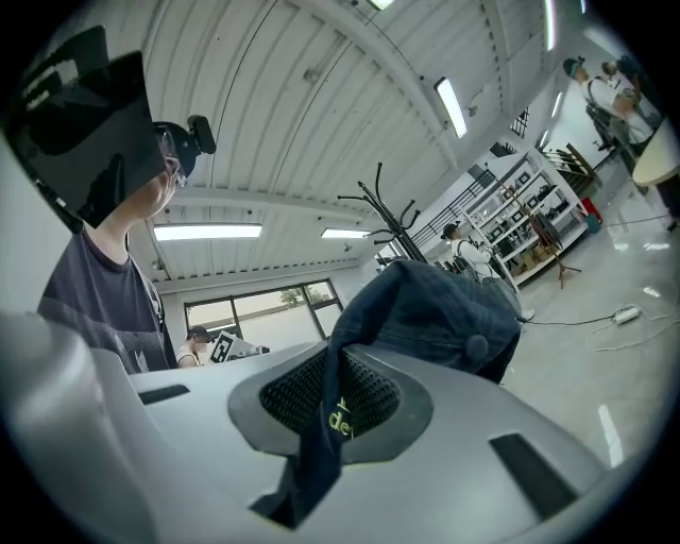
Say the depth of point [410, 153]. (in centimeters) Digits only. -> 213.9
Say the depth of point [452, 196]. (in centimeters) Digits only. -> 644.9
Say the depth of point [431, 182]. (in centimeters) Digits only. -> 304.9
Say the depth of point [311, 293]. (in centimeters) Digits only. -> 411.7
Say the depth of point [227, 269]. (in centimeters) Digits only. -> 271.7
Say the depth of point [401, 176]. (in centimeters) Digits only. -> 256.6
